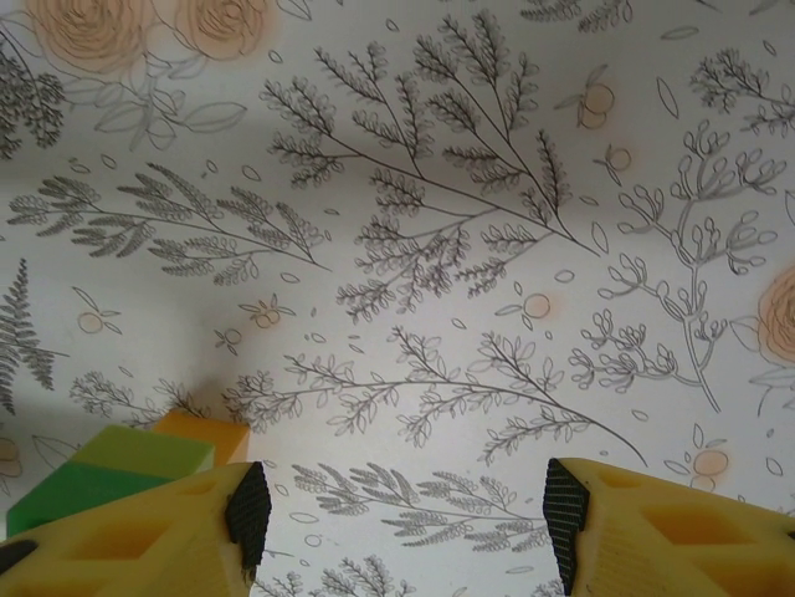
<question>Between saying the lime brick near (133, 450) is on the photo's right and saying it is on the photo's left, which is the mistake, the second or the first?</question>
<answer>The first</answer>
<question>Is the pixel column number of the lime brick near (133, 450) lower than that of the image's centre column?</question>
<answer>Yes</answer>
